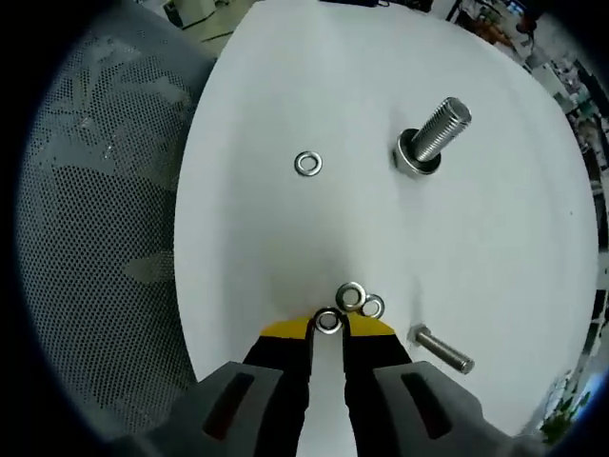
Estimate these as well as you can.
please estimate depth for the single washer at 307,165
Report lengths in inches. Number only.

5.5

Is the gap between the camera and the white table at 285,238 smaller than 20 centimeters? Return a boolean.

true

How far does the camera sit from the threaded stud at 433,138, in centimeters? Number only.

10.1

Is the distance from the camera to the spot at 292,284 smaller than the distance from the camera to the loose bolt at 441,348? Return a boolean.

false

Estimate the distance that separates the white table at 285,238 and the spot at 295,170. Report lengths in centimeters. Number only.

4.9

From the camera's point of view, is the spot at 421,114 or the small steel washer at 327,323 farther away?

spot at 421,114

